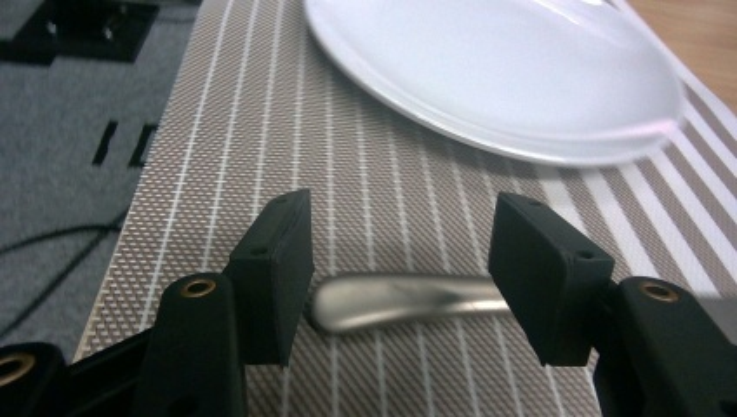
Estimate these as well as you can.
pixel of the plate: (496, 70)
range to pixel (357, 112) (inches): 6.7
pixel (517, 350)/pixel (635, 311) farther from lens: pixel (517, 350)
